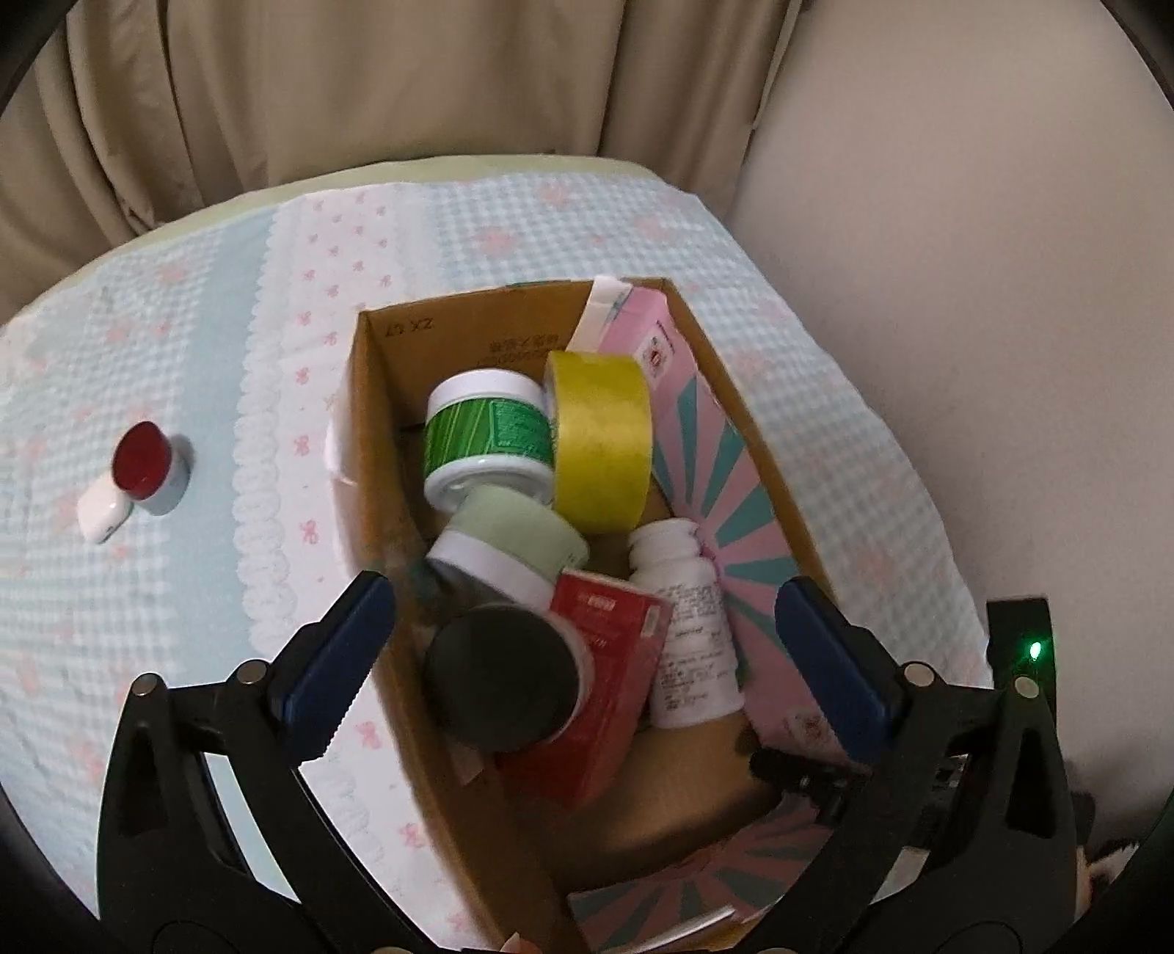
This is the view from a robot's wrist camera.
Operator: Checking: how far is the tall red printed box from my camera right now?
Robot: 17.5 cm
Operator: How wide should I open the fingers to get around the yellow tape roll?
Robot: 4.3 cm
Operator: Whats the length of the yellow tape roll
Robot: 8.6 cm
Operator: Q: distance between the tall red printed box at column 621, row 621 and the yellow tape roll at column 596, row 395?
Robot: 9.8 cm
